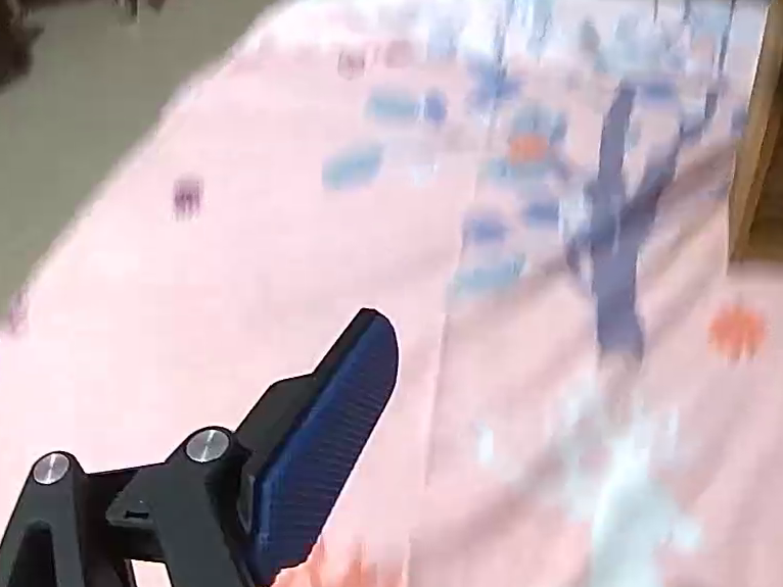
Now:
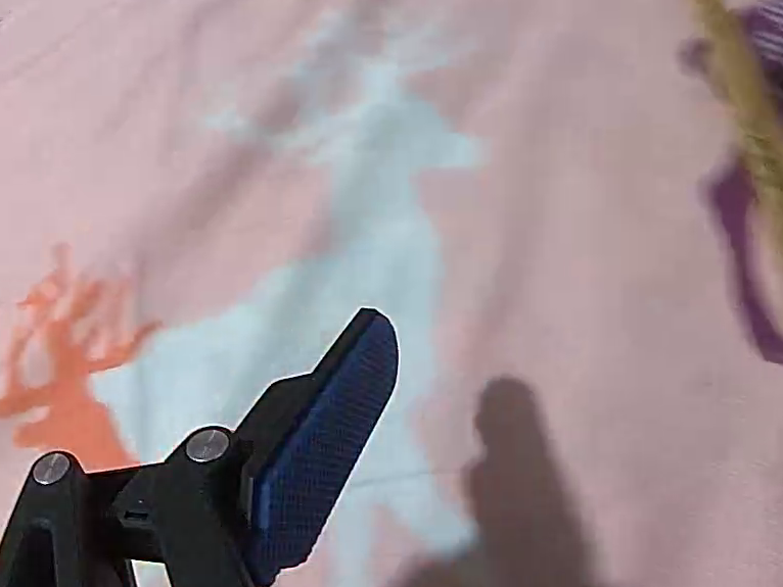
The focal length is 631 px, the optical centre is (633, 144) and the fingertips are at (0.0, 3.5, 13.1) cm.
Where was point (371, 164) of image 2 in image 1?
[618, 532]
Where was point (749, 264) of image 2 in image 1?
out of view
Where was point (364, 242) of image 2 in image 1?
out of view
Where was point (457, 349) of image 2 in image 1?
out of view
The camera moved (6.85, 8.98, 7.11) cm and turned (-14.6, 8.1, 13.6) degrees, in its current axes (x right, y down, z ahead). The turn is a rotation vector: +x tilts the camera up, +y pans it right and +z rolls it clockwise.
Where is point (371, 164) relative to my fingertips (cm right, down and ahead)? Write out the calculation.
Match in image 1: (618, 532)
Lens distortion: too large to triangulate
Estimated depth ~ 17.5 cm
Right of the camera ~ -7.8 cm
Down from the camera ~ 0.6 cm
Offset = (right, down, depth) - fingertips = (-7.8, 0.6, 17.5) - (0.0, 3.5, 13.1) = (-7.8, -2.9, 4.4) cm
Between the fingers? no
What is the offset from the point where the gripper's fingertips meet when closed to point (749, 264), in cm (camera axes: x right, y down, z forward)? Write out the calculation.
Match in image 1: out of view, so can't triangulate
Estimated depth ~ 16.2 cm
Right of the camera = (x - centre x) * depth / focal length = (749 - 633) * 16.2 / 631 = 3.0 cm
Down from the camera = (y - centre y) * depth / focal length = (264 - 144) * 16.2 / 631 = 3.1 cm
Offset = (right, down, depth) - fingertips = (3.0, 3.1, 16.2) - (0.0, 3.5, 13.1) = (3.0, -0.4, 3.1) cm
Between the fingers? no
